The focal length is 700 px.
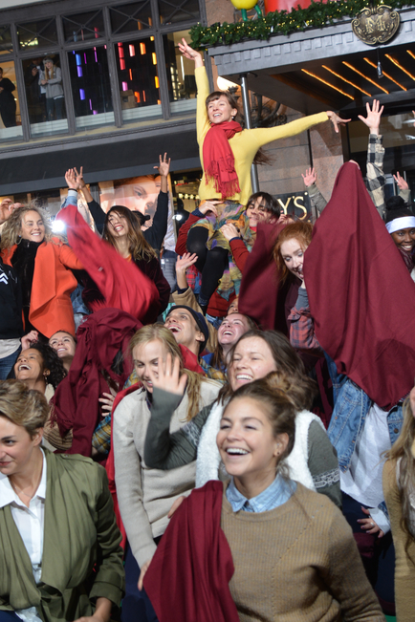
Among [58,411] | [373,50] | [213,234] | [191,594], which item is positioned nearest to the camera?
[191,594]

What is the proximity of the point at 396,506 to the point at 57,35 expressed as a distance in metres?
12.8

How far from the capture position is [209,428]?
123 inches

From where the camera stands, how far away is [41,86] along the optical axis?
13798 millimetres

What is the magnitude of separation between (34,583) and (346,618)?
4.15 feet

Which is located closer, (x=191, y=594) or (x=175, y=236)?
(x=191, y=594)

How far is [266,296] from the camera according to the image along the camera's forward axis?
459cm

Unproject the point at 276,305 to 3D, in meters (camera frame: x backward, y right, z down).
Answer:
(-4.61, 0.46, -0.04)

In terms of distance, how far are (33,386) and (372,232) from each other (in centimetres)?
239

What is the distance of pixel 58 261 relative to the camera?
6.05 metres

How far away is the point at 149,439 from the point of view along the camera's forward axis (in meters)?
3.14

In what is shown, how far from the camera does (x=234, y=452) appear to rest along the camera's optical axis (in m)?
2.40

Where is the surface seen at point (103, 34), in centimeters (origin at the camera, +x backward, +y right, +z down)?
(-1329, -201, -534)

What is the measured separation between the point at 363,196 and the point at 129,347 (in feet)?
4.91

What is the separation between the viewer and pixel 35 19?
1343 centimetres

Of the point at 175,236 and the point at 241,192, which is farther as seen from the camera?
the point at 175,236

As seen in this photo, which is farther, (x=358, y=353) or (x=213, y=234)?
(x=213, y=234)

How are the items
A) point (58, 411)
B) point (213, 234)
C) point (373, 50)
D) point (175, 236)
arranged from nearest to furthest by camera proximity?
1. point (58, 411)
2. point (213, 234)
3. point (373, 50)
4. point (175, 236)

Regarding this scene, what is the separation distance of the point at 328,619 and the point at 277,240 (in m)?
2.44

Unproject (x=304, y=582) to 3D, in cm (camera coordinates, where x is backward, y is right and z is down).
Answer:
(-236, 32, 90)

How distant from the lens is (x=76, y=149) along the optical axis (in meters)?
13.4

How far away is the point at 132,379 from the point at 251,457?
6.16 ft

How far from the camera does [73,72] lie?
13603mm
